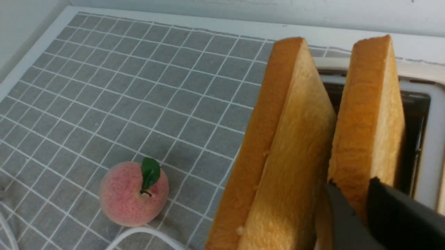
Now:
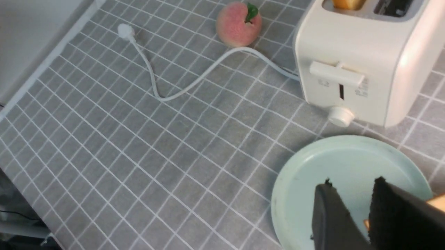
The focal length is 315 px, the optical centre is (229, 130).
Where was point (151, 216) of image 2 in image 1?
out of view
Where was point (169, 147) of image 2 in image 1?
out of view
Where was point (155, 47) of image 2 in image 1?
[28, 212]
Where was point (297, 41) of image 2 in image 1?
out of view
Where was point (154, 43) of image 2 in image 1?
[28, 205]
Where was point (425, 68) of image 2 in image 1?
out of view
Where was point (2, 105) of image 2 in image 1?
out of view
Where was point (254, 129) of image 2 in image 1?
out of view
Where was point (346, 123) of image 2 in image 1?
out of view
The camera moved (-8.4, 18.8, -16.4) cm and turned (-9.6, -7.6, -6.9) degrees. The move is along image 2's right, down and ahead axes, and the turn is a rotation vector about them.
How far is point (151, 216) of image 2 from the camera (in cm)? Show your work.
Same point in image 1: out of view, so can't triangulate
Depth by eye ≈ 51.4 cm
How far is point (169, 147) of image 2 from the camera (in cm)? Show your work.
Same point in image 1: out of view, so can't triangulate
Depth by eye ≈ 56.0 cm
